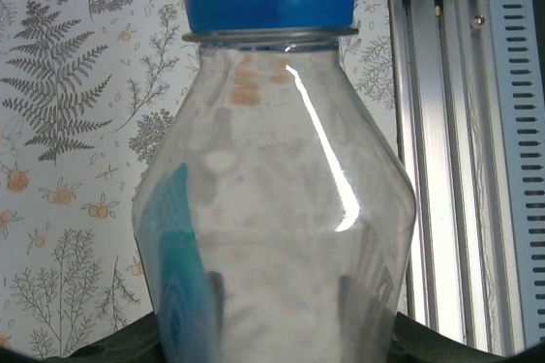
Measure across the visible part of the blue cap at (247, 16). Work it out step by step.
Real size ~ 2.7 cm
Endpoints: (188, 16), (352, 16)
Size in pixels = 352 - 188 = 164 px
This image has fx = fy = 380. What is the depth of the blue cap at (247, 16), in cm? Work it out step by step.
Depth = focal length * real size / size in pixels = 380 * 2.7 / 164 = 6.3 cm
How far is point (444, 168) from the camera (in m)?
0.327
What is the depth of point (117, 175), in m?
0.326
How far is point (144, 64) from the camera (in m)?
0.340
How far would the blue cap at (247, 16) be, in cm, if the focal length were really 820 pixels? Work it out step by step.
Depth = focal length * real size / size in pixels = 820 * 2.7 / 164 = 13.5 cm
